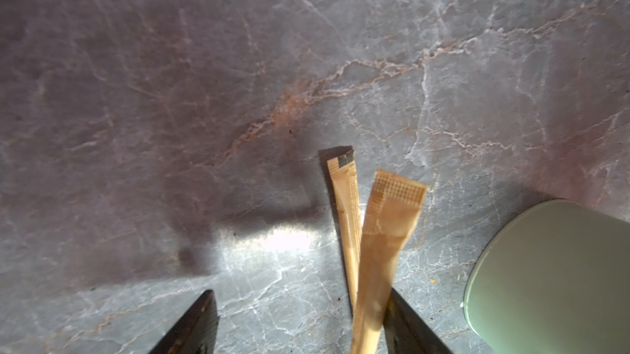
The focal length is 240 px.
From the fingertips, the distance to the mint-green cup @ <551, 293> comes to 12.6 centimetres.
